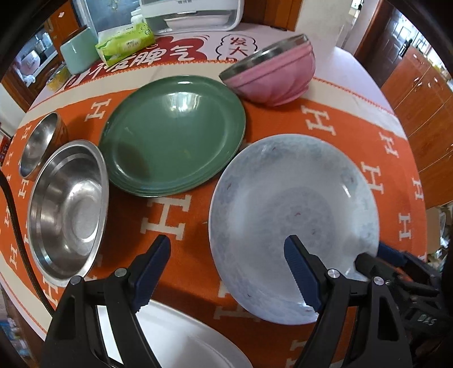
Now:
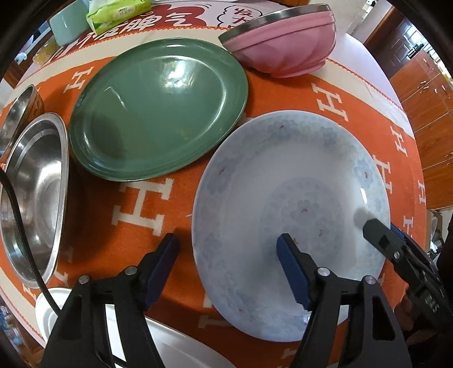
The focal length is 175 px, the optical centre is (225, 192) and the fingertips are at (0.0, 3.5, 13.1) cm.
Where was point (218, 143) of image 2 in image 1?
[225, 165]
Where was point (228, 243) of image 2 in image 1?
[236, 241]
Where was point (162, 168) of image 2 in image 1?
[181, 186]
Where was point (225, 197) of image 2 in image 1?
[232, 206]
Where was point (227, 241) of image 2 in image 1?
[236, 240]
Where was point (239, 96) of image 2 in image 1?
[239, 126]
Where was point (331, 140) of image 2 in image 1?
[316, 154]
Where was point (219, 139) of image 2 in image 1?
[226, 161]
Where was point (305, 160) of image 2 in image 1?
[295, 173]
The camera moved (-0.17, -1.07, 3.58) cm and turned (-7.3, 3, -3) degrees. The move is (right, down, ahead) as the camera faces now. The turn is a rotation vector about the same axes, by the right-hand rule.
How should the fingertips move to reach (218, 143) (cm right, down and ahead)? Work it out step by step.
Match in image 1: (225, 165)
Lens distortion: small
Corrected for the turn = (225, 165) rotated by (7.3, -3, 3) degrees = (218, 141)
Disparity in y = 141 - 143 = -2 px, too small to triangulate
Estimated depth: about 12.8 cm
Right of the camera = (x - centre x) * depth / focal length = (218 - 225) * 12.8 / 175 = -0.5 cm
Down from the camera = (y - centre y) * depth / focal length = (143 - 192) * 12.8 / 175 = -3.6 cm
From the fingertips = (right, down, depth) - fingertips = (-0.5, -3.6, 12.8) - (0.0, 3.5, 13.1) = (-0.5, -7.1, -0.3) cm
Between the fingers? no
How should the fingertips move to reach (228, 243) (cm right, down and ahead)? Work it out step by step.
Match in image 1: (236, 241)
Lens distortion: small
Corrected for the turn = (236, 241) rotated by (7.3, -3, 3) degrees = (225, 218)
Disparity in y = 218 - 243 = -25 px
Pixels from centre = 218 - 192 = 26 px
Depth = (focal length * move down - pixels from centre * move ahead) / disparity = (175 * (-1.07) - 26 * 3.58) / (-25) = (-187.25 - 93.08) / (-25) = -280.33 / (-25) = 11.2 cm
Right of the camera = (x - centre x) * depth / focal length = (228 - 225) * 11.2 / 175 = 0.2 cm
Down from the camera = (y - centre y) * depth / focal length = (243 - 192) * 11.2 / 175 = 3.3 cm
From the fingertips = (right, down, depth) - fingertips = (0.2, 3.3, 11.2) - (0.0, 3.5, 13.1) = (0.2, -0.2, -1.9) cm
Between the fingers? yes
